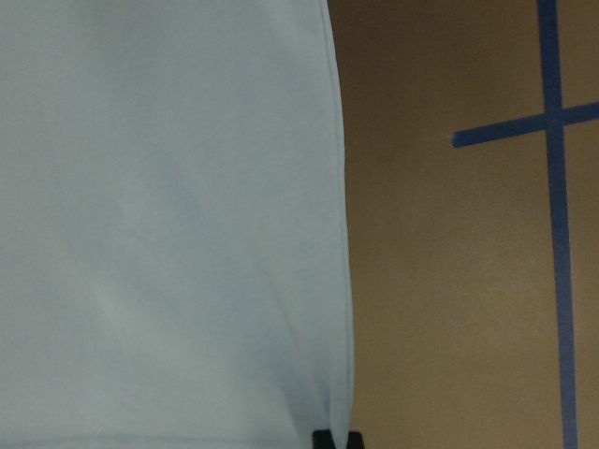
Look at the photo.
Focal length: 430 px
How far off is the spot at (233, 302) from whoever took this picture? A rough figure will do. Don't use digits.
Ten inches.

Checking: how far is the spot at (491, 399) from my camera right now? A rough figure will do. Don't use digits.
Twelve inches.

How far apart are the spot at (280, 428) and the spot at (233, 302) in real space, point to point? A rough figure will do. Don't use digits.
Three inches.

